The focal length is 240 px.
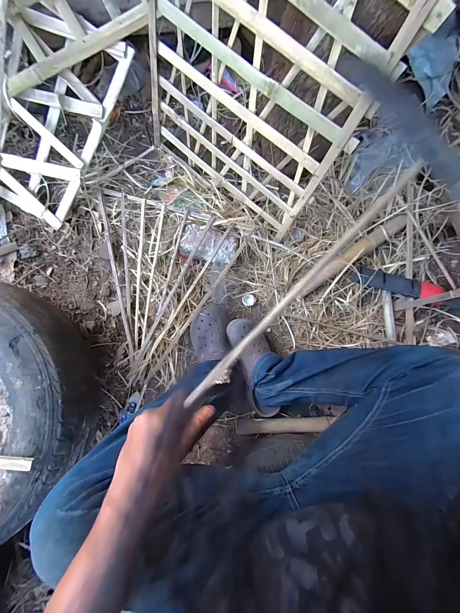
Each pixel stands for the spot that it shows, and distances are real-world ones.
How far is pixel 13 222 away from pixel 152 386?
659 mm

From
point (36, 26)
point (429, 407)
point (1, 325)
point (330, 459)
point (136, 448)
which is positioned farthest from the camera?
point (36, 26)

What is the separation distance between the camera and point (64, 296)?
704mm

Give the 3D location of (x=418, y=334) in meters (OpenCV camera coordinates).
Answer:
(0.576, 0.085, 0.734)

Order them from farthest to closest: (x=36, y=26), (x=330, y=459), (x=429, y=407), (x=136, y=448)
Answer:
1. (x=36, y=26)
2. (x=330, y=459)
3. (x=429, y=407)
4. (x=136, y=448)

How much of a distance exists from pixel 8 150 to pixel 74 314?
0.589 meters

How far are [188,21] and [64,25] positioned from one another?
1.177 feet

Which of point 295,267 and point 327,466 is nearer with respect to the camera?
point 327,466

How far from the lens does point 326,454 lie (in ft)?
1.484

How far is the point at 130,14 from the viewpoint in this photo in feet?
1.949

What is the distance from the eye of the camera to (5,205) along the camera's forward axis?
2.414 feet

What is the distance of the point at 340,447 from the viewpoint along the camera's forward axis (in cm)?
44.1

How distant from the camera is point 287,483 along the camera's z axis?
0.431 metres

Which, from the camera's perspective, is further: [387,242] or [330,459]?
[387,242]

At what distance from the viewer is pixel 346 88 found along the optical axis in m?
0.409

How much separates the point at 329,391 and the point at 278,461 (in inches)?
7.81

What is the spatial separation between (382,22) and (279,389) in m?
0.692

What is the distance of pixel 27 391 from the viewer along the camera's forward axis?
0.467m

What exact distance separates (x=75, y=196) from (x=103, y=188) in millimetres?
84

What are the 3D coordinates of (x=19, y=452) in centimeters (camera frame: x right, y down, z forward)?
(-40.0, 27.9, 45.8)

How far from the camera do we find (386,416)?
1.372ft

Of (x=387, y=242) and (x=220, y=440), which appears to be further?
(x=387, y=242)

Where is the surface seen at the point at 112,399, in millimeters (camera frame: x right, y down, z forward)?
(-330, 261, 674)
